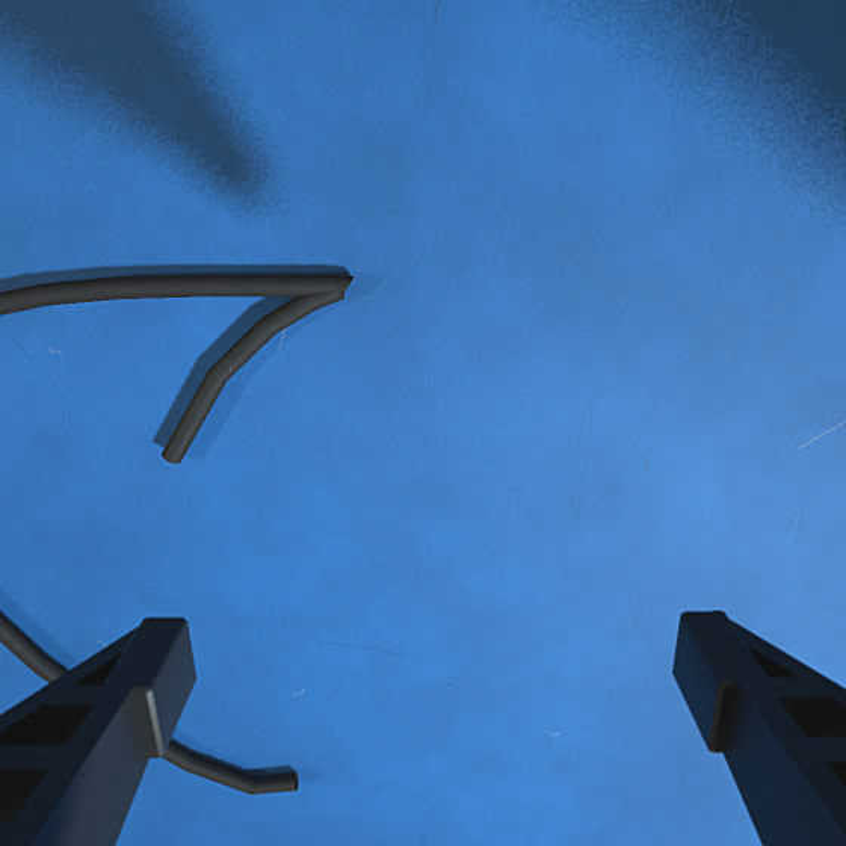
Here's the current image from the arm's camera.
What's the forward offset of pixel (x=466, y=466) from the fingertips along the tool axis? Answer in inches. 3.8 in
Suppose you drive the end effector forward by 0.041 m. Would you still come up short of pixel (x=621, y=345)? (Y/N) Y
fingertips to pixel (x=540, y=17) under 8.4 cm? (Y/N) N
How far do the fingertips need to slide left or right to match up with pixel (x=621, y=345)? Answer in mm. Right: 51 mm
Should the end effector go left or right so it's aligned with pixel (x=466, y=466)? Right
